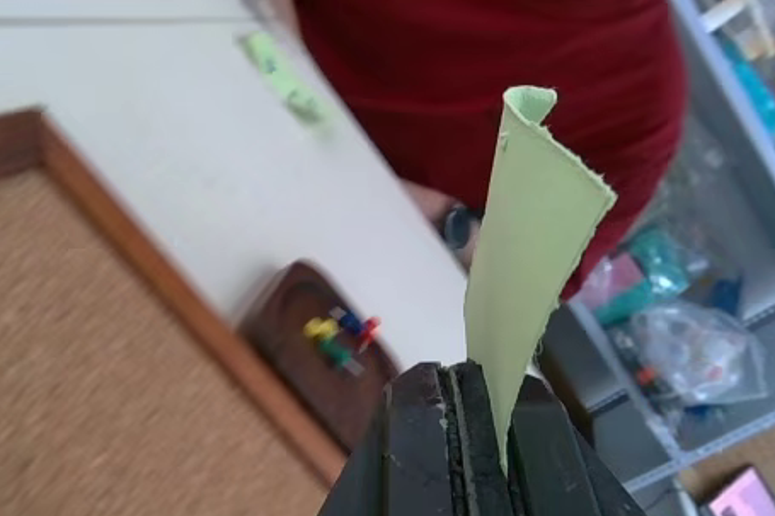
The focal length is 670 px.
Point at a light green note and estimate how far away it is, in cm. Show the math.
Pixel: (549, 203)
Edges: (500, 452), (560, 148)
Size in the image = sqrt((560 - 500)**2 + (452 - 148)**2) = 310 px
Physical size ~ 3.3 cm
Distance = focal length * physical size / size in the image = 670 * 3.3 / 310 = 7.1 cm
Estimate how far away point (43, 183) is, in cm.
20.0
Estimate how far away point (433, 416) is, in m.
0.07
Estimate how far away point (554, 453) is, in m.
0.07
